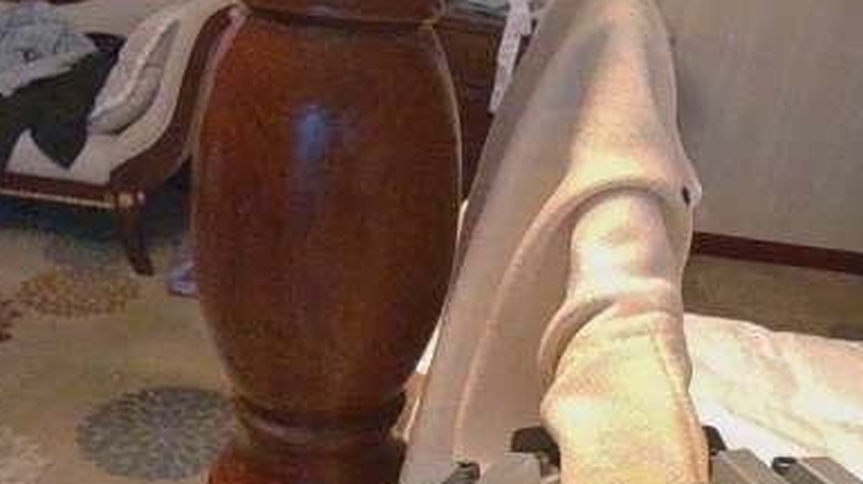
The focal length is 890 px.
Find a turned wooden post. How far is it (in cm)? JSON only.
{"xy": [323, 187], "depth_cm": 24.4}
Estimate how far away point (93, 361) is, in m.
2.255
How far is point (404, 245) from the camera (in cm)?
26.3
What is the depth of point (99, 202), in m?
2.599
